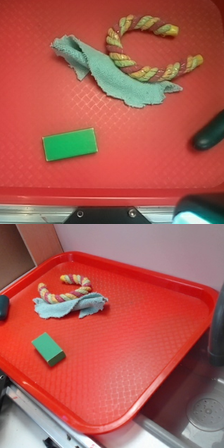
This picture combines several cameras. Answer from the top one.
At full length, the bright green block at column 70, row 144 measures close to 6.3 cm.
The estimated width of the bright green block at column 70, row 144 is 3.0 cm.
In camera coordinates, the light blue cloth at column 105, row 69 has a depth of 28.3 cm.
